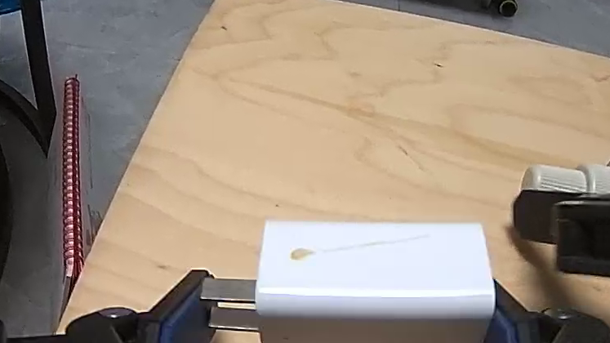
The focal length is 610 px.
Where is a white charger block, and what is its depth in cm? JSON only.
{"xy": [353, 303], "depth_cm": 11.0}
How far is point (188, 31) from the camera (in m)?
0.85
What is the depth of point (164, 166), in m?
0.19
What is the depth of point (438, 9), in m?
1.03
